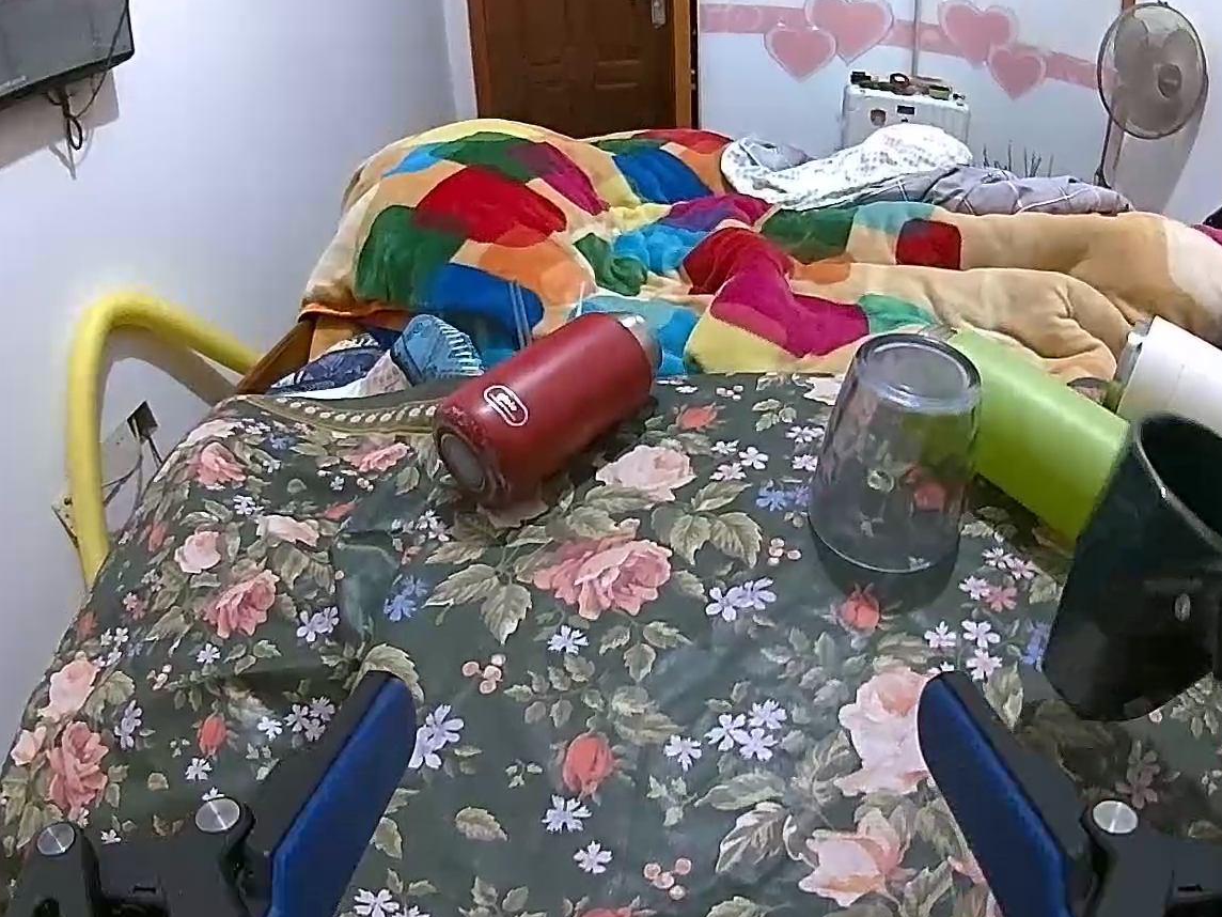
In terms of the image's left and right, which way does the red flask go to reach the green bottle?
right

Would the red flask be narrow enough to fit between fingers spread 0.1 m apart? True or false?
True

